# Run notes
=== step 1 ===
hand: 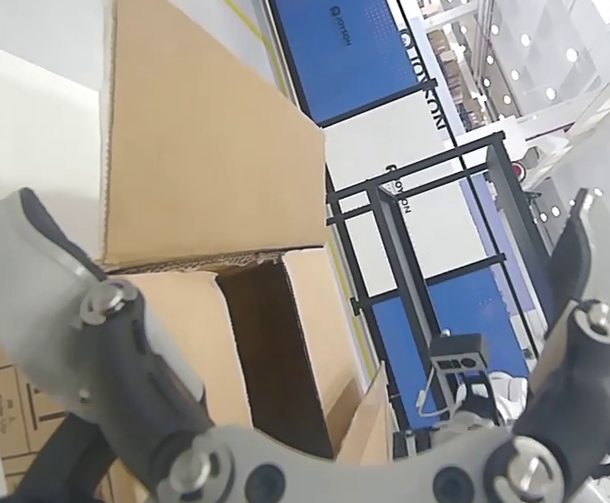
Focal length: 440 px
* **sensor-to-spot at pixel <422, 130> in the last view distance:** 3.0 metres
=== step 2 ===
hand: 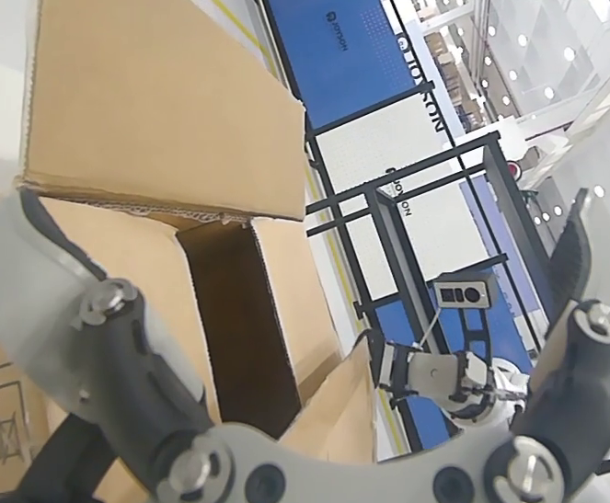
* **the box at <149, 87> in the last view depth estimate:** 0.2 metres
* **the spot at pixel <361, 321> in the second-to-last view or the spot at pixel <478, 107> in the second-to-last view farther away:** The spot at pixel <478, 107> in the second-to-last view
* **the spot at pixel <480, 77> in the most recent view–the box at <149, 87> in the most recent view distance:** 6.1 metres
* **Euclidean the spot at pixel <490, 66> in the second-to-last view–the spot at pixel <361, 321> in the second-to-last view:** 4.1 metres
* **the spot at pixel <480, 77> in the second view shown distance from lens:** 5.4 metres
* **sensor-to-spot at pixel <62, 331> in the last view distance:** 0.1 metres
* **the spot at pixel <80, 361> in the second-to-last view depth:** 0.1 metres
